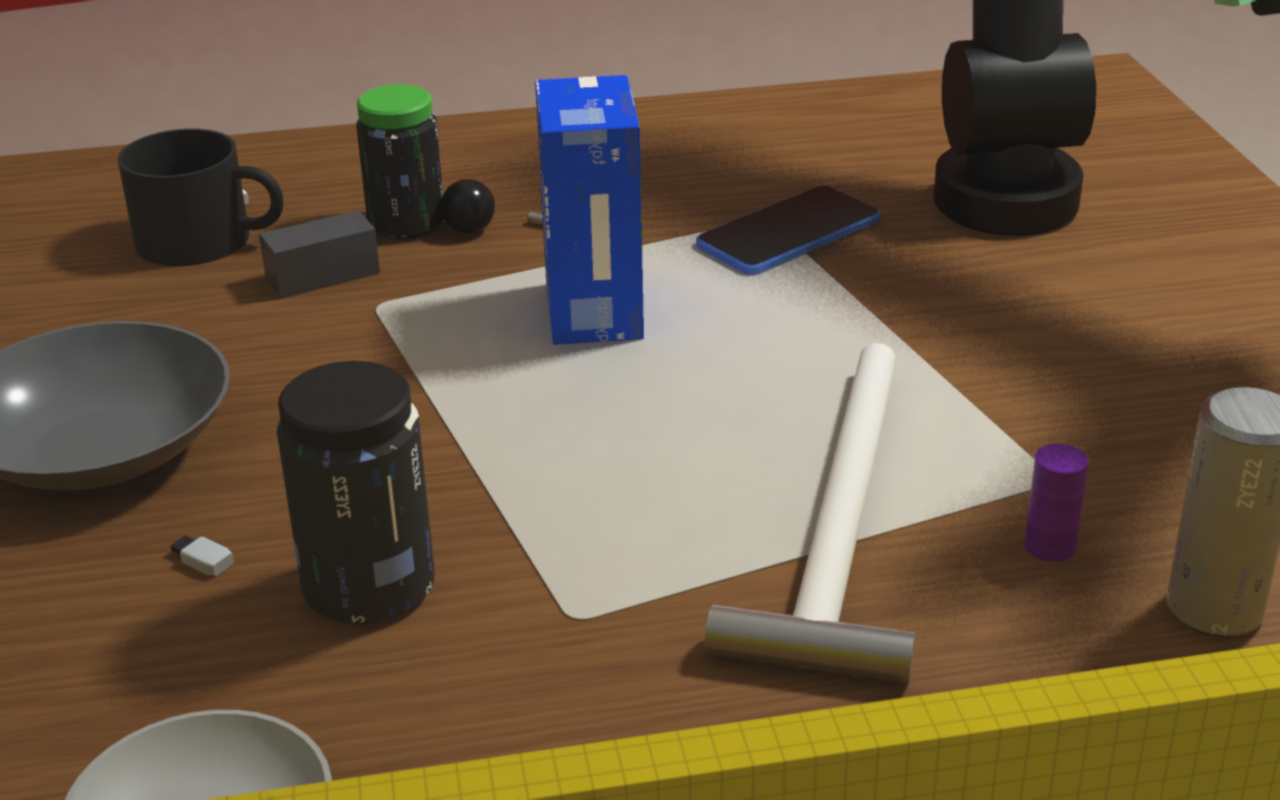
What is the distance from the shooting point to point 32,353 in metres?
1.181

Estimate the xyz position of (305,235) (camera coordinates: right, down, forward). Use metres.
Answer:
(-0.248, -0.122, 1.310)

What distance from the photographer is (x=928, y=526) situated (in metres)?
1.059

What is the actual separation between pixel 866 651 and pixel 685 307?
41.6 centimetres

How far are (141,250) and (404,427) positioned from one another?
507mm

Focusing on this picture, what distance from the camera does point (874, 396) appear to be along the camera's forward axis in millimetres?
1134

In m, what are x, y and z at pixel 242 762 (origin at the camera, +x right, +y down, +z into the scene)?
(-0.201, 0.183, 0.890)

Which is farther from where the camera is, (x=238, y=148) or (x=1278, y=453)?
(x=238, y=148)

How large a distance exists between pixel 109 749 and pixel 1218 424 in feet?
1.919

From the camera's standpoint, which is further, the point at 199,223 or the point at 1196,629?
the point at 199,223

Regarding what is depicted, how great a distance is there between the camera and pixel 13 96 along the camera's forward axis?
3.652 meters

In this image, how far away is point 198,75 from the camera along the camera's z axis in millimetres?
3729

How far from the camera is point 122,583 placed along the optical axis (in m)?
1.027

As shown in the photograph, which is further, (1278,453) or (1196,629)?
(1196,629)

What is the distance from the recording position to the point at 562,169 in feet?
3.838

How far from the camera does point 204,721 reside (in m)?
0.896

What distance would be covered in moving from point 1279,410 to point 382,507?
47.4 cm
